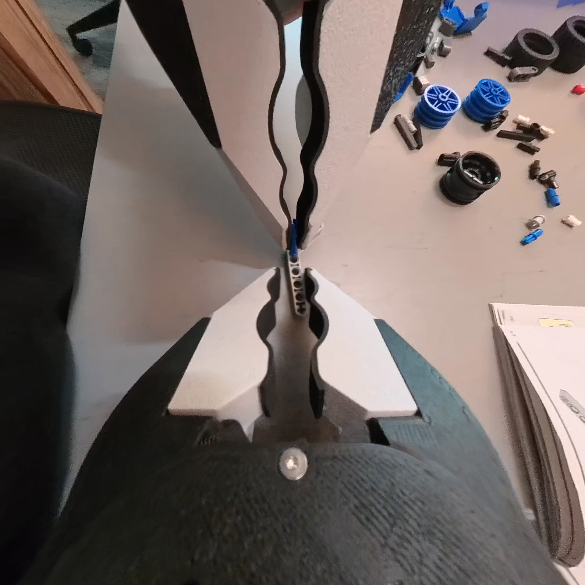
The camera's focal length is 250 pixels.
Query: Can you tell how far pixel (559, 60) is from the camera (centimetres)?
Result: 23.7 cm, roughly.
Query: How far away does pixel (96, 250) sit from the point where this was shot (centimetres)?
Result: About 14.8 cm.
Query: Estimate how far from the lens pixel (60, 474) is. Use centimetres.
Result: About 11.6 cm from the camera.
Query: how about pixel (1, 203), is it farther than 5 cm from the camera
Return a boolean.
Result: true
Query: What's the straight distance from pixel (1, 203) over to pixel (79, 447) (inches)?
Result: They're about 4.8 in apart.
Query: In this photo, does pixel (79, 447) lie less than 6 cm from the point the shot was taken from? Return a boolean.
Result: false
